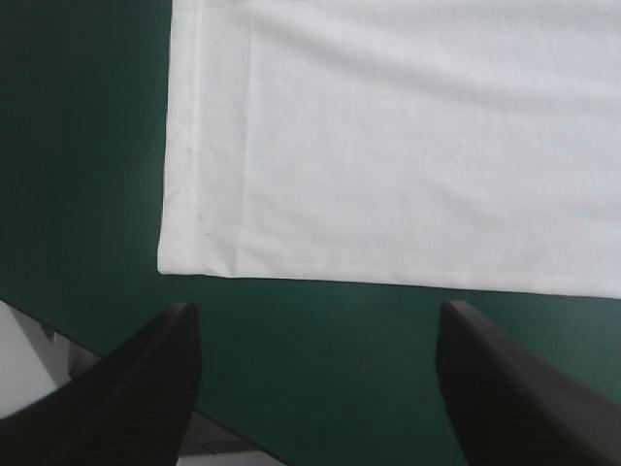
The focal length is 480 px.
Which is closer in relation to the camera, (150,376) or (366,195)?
(150,376)

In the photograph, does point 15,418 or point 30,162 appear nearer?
point 15,418

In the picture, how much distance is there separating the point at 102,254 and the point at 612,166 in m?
0.298

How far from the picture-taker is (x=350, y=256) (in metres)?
0.265

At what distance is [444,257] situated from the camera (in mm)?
249

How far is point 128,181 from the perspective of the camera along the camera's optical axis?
1.029 feet

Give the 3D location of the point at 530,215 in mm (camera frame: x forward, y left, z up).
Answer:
(237, -108, -2)

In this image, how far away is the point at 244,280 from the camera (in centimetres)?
28.6

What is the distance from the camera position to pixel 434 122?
254 millimetres

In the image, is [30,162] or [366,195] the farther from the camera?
[30,162]

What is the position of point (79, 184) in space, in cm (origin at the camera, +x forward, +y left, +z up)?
(32.6, 15.6, 1.7)

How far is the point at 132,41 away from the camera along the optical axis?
0.316 meters

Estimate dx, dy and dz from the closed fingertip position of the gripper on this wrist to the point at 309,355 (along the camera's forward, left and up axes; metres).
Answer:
(0.149, 0.002, -0.050)

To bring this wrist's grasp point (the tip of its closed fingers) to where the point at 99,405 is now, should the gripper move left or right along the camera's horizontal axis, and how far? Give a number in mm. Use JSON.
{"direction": "left", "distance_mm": 34}

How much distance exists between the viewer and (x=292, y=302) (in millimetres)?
276

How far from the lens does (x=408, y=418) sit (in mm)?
253

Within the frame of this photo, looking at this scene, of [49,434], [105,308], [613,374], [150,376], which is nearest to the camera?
[49,434]

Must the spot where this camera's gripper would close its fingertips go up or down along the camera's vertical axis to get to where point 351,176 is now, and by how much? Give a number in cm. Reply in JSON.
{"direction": "up", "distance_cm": 5.1}

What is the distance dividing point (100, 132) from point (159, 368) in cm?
26.6

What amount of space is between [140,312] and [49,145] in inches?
5.29

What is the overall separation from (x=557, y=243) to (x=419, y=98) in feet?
0.325

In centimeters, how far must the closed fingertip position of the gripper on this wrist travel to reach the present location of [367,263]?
14.3

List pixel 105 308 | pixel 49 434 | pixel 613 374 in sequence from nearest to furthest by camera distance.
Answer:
1. pixel 49 434
2. pixel 613 374
3. pixel 105 308

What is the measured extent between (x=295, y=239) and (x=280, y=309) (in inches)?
1.64

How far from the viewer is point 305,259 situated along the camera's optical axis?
0.274 meters

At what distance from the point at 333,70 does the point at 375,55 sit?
0.025 metres

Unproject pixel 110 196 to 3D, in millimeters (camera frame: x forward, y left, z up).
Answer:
(318, 131, 9)
